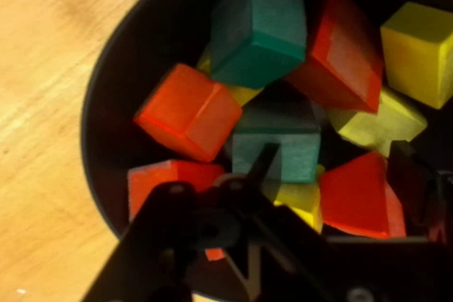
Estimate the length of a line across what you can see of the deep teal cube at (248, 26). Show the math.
Physical size ≈ 3.8 cm
Endpoints: (211, 25), (306, 28)
Size in the image = √((306 - 211)² + (28 - 25)²) = 95 px
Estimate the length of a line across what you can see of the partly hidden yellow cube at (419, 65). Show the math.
Physical size ≈ 4.0 cm
Endpoints: (411, 97), (434, 8)
Size in the image = √((434 - 411)² + (97 - 8)²) = 92 px
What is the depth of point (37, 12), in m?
0.160
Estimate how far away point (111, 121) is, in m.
0.132
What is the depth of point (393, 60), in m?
0.154
